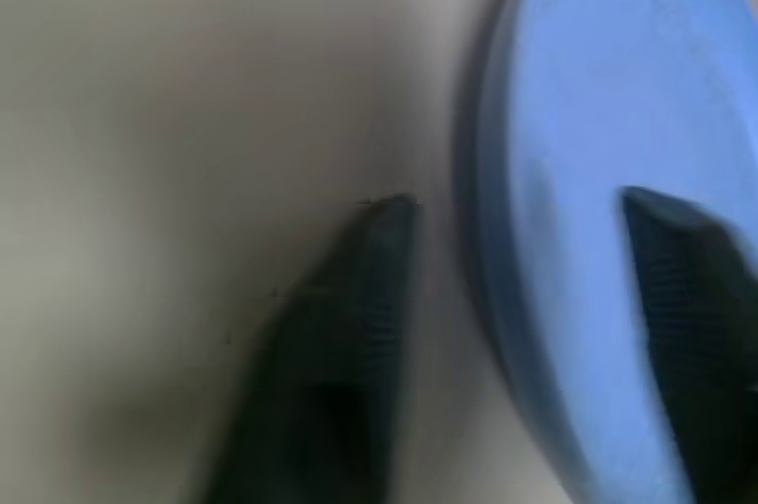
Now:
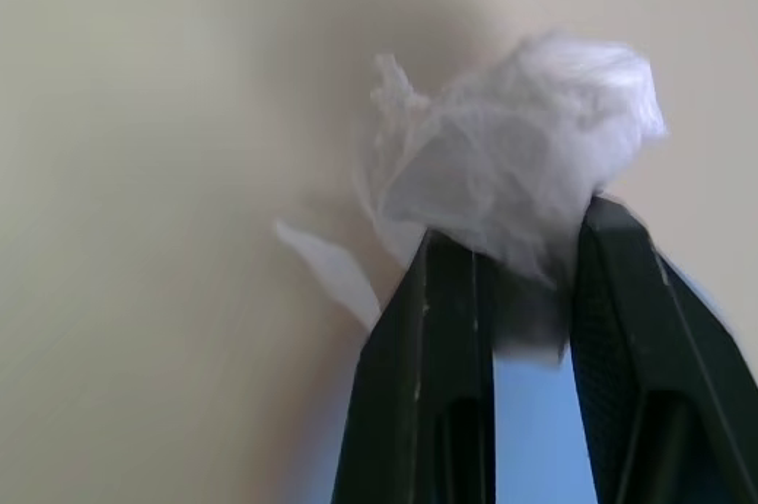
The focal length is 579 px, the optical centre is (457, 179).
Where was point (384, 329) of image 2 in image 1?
on the gripper
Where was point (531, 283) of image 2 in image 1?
moved
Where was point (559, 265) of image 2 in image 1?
moved
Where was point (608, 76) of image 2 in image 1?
moved
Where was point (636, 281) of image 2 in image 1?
on the gripper
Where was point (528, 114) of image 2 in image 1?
moved
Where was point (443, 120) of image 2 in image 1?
moved
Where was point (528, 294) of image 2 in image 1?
moved
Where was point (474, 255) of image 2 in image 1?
moved
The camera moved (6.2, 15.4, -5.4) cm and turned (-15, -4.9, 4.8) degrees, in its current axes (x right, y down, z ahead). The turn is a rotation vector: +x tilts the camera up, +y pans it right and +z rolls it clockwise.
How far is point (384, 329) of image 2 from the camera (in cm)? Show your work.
In image 1: it moves with the camera, so can't triangulate
Depth ≈ 6.7 cm
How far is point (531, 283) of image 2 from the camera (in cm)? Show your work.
In image 1: it moved, so can't triangulate
Depth ≈ 7.7 cm
